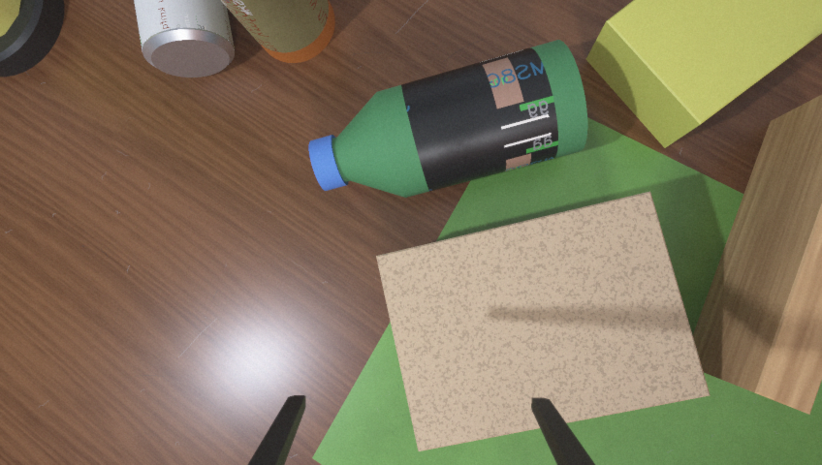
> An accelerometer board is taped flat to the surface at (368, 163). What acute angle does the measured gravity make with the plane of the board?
Approx. 46°.
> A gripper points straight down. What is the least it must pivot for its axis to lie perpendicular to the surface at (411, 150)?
Approx. 27°.
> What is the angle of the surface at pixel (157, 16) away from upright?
Approx. 85°.
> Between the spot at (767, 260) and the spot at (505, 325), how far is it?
Approx. 13.0 cm.
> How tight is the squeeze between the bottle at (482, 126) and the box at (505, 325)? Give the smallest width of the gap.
Approx. 3.1 cm.
